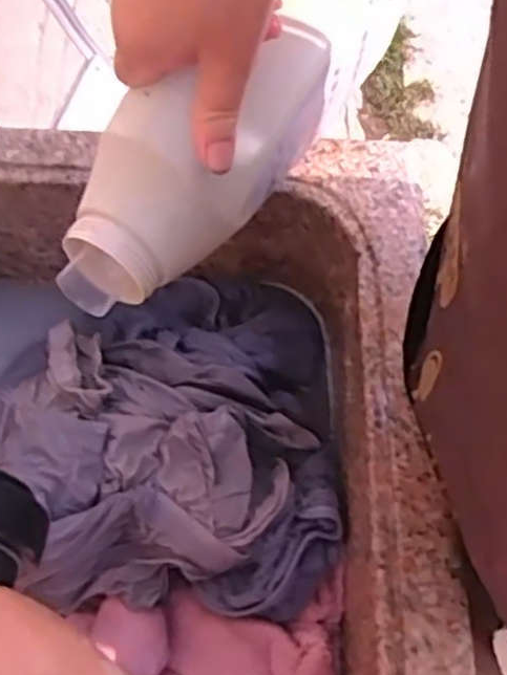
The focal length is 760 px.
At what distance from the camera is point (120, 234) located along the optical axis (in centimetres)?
39.2

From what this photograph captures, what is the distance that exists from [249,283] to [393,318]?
19.7cm

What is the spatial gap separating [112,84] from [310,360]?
0.514 m

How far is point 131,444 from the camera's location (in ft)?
1.769

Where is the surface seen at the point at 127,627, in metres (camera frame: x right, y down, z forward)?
(-0.084, 0.193, 0.513)

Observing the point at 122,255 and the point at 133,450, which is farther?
the point at 133,450

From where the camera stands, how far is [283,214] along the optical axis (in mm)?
585

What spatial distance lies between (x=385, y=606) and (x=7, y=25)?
1.381m

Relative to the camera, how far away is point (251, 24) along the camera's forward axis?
1.092 ft

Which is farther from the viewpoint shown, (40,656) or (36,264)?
(36,264)

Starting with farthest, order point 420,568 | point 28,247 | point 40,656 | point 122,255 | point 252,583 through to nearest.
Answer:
point 28,247 → point 252,583 → point 420,568 → point 122,255 → point 40,656

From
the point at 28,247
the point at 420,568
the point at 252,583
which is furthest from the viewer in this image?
the point at 28,247

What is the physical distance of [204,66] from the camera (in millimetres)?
342

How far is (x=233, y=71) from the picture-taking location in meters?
0.347

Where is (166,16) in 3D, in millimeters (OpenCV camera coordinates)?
(-38, -141, 325)

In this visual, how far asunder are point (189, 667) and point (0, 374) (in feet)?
0.947

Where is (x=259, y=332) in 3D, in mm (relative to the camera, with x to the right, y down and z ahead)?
(5, -4, 618)

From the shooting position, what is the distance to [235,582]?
0.520 meters

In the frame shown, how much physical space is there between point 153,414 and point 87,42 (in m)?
0.545

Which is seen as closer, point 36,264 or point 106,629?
point 106,629

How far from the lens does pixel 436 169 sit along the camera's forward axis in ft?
5.378

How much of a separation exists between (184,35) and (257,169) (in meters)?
0.110

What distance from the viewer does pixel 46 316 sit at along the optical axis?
2.182 feet
